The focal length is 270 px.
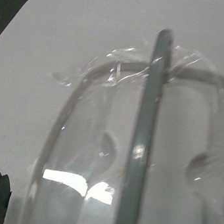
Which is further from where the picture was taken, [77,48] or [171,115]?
[77,48]

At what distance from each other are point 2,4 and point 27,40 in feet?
0.28

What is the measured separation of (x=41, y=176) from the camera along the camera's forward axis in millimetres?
119

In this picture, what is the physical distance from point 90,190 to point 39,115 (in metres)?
0.05

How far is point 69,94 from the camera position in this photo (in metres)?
0.15

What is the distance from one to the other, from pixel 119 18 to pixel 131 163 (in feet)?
0.41

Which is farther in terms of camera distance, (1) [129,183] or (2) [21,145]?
(2) [21,145]

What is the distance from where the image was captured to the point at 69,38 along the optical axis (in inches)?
7.07

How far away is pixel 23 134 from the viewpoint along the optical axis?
5.12 inches

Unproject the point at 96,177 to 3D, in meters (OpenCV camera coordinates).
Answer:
(-0.007, 0.030, 0.119)

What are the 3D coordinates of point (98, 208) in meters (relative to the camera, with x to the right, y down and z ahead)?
(-0.006, 0.041, 0.110)

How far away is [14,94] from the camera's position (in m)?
0.15

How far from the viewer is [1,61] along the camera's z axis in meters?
0.16

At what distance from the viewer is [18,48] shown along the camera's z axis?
0.565 feet

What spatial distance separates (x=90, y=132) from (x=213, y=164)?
0.06m

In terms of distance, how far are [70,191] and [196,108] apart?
77mm

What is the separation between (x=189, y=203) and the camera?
11.2cm

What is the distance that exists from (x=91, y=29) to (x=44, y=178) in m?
0.11

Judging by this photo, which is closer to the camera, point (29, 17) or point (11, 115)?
point (11, 115)

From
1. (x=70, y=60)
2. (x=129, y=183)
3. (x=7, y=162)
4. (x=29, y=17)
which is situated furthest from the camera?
(x=29, y=17)

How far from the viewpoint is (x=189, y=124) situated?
0.14 metres

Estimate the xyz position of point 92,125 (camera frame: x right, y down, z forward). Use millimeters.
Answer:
(-10, 7, 137)

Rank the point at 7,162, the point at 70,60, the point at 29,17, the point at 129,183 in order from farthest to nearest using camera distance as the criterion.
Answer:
the point at 29,17 → the point at 70,60 → the point at 7,162 → the point at 129,183
